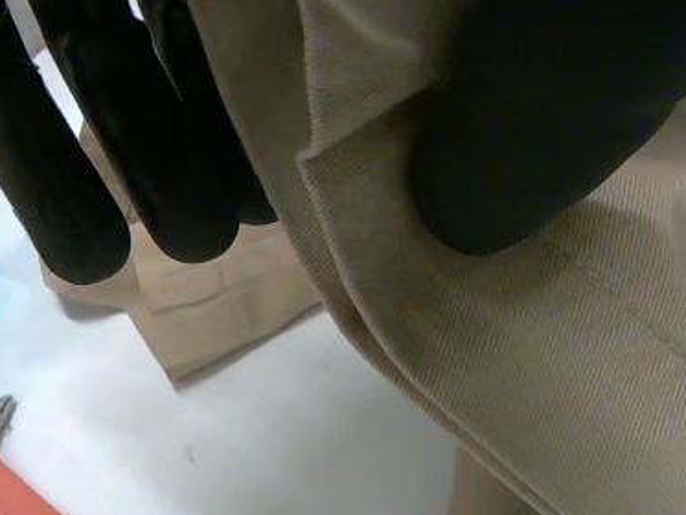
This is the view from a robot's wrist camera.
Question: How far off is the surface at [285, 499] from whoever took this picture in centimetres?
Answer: 22.7

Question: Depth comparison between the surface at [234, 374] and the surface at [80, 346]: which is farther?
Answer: surface at [80, 346]

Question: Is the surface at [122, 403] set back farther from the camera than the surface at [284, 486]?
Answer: yes

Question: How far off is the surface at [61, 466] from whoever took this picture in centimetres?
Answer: 27.6

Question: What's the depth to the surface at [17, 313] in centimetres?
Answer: 36.5

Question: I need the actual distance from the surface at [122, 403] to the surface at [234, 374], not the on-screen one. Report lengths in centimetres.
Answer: 5.3

